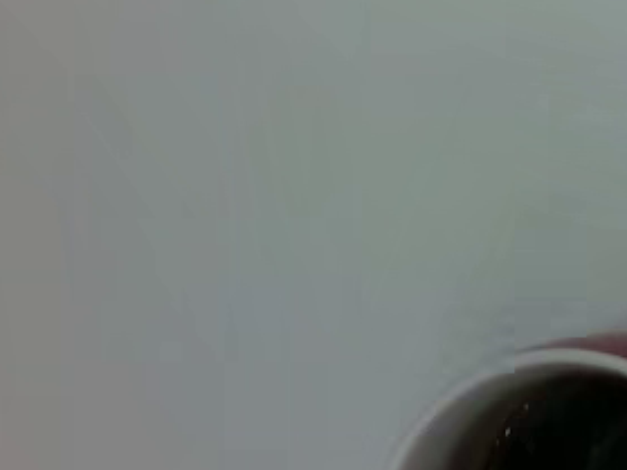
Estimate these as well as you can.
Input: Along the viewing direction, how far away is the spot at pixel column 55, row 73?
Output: around 0.449 m
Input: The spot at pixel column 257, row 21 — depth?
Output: around 0.409 m
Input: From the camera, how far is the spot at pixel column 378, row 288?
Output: around 0.374 m
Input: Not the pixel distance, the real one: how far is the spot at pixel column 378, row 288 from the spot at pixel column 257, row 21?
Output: around 0.093 m
